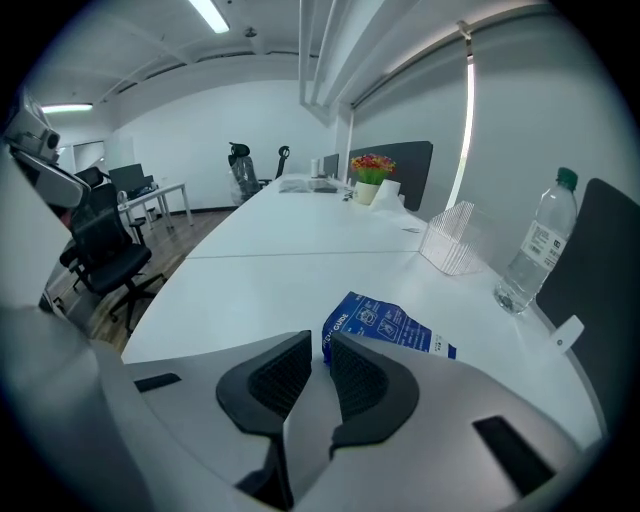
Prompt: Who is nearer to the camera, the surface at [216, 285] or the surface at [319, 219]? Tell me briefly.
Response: Closer: the surface at [216, 285]

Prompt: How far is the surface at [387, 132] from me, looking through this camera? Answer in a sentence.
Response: Its depth is about 945 mm.

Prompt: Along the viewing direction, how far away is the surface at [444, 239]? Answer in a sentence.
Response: That's 198 mm.

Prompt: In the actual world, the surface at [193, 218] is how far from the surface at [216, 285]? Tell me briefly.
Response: Just about 3363 mm.

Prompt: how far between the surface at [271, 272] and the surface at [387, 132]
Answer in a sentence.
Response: I'd say 1413 mm.

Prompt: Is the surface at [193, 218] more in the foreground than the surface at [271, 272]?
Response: No.

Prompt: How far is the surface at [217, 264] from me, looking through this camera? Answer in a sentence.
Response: I'd estimate 191 mm.

